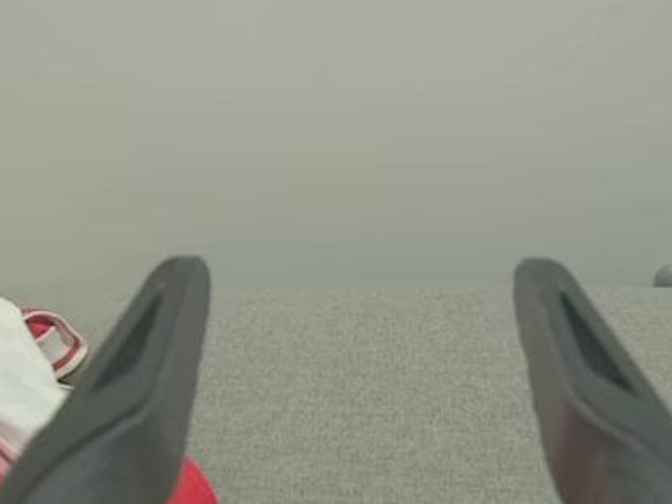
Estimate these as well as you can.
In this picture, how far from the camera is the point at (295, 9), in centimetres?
66.4
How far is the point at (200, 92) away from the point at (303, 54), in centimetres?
9.9
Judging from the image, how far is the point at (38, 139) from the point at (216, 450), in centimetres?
51.1
